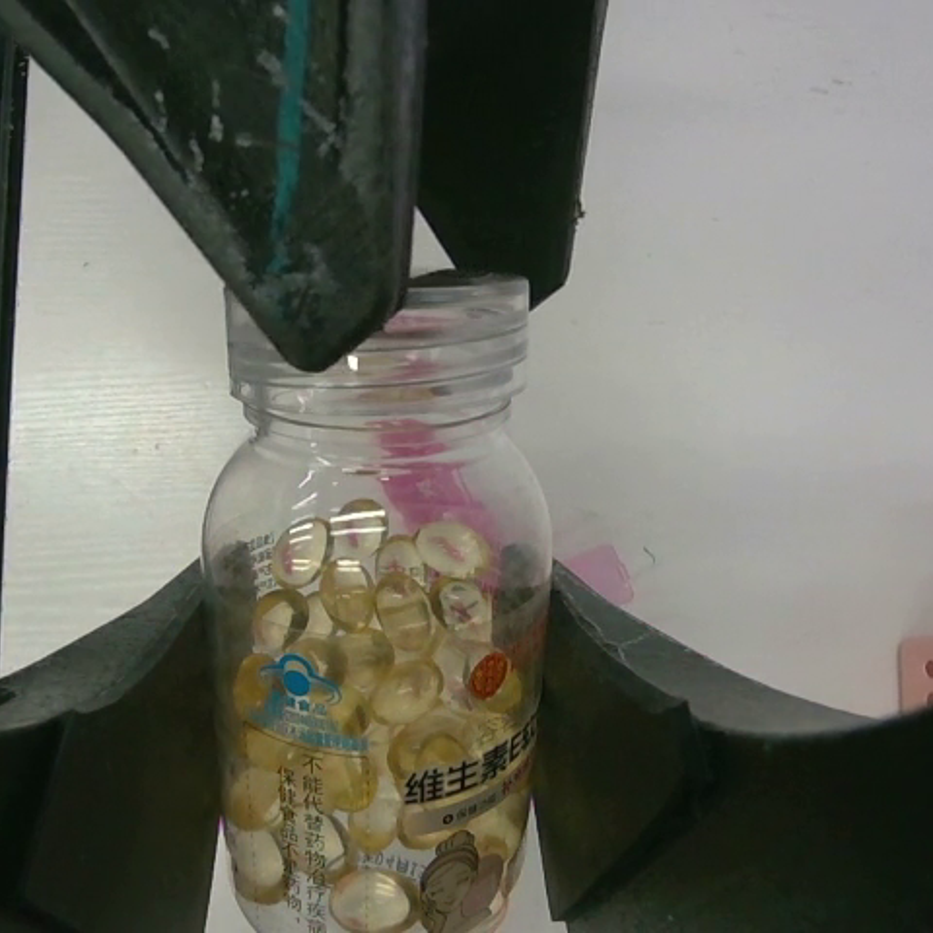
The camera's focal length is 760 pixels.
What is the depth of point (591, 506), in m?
0.375
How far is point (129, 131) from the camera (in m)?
0.068
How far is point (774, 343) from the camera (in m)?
0.403
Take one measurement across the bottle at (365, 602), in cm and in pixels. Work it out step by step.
Physical span ~ 4.5 cm
Opposite edges: (208, 602), (545, 602)
Span in the image = 545 - 208 = 337 px
